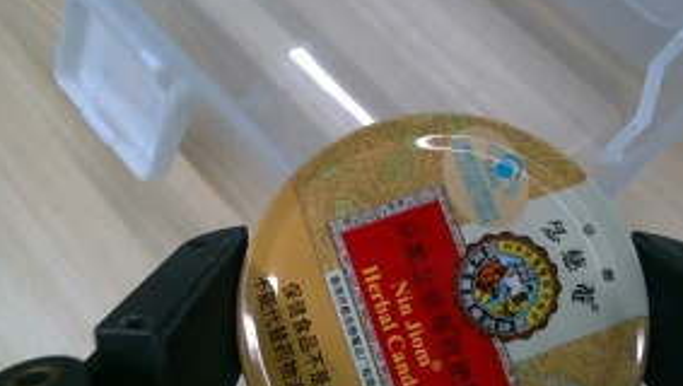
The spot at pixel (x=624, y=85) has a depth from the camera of 28.8 centimetres.
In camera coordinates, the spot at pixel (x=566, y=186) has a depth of 7.7 centimetres.
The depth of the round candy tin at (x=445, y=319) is 7.3 centimetres.
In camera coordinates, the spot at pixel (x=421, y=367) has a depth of 7.2 centimetres.
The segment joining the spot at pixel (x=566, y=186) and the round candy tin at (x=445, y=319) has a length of 2.7 centimetres.
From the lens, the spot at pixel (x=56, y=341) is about 24.4 centimetres away.
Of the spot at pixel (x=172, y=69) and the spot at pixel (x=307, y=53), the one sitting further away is the spot at pixel (x=307, y=53).
